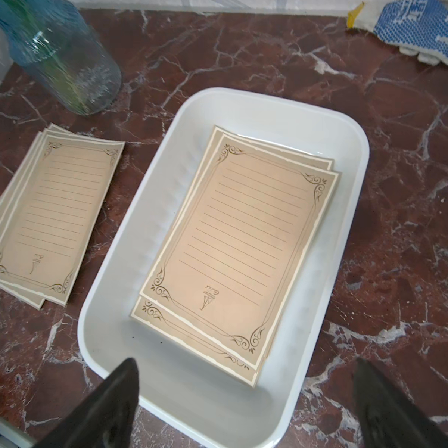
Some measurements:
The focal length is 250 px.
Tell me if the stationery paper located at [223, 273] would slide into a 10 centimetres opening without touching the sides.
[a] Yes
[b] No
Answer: b
